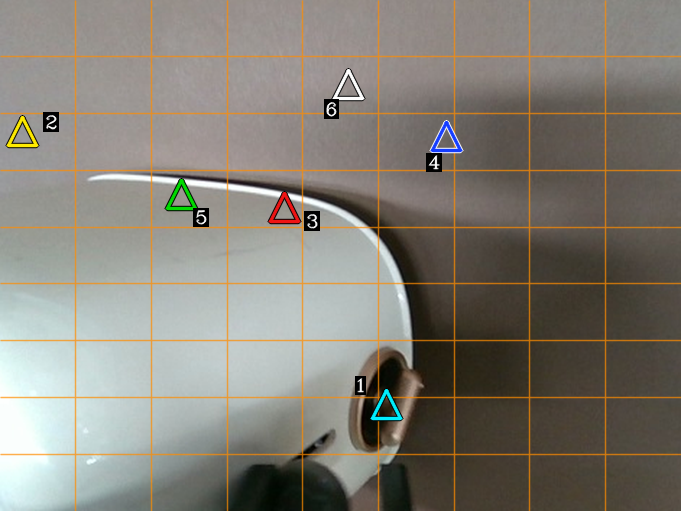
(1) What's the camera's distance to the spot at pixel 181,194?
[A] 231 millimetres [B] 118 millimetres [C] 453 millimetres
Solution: A
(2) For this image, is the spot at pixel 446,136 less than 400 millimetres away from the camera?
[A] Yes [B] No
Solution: A
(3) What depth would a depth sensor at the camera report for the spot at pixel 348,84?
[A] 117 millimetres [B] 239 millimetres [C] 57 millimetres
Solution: B
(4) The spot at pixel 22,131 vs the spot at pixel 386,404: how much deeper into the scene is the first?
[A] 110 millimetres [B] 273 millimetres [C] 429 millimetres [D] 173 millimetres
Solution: D
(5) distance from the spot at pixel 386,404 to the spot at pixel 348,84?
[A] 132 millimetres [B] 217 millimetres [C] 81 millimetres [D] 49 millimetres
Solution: A
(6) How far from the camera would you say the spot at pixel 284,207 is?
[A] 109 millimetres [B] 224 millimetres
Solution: B
